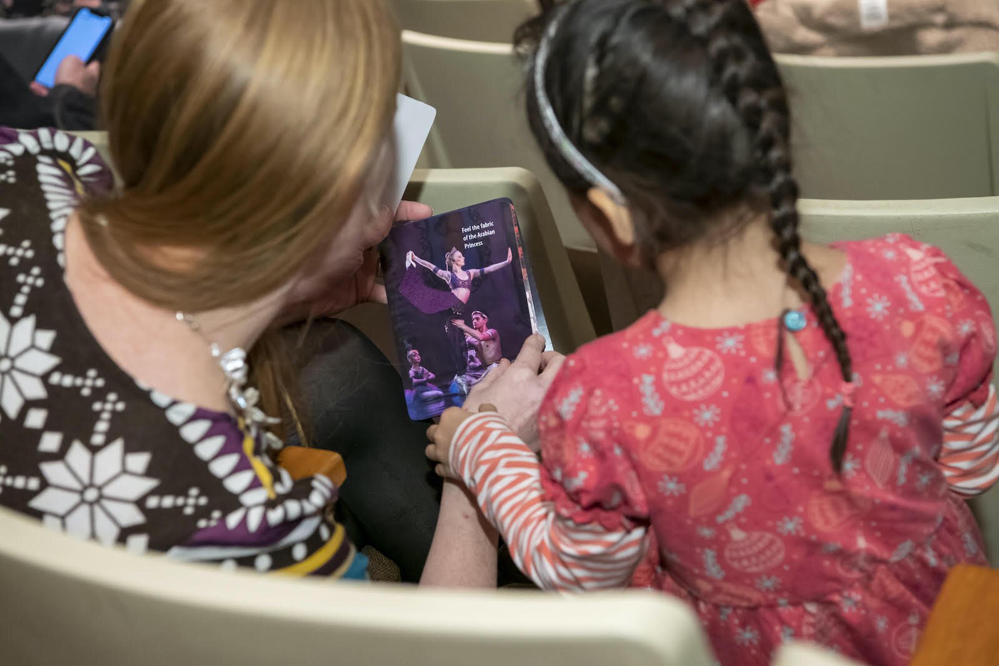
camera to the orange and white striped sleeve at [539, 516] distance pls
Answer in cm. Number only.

91.5

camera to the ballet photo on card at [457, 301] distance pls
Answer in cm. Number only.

110.0

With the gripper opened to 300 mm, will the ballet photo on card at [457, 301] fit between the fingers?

yes

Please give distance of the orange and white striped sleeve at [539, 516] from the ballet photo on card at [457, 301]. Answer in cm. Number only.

24.3

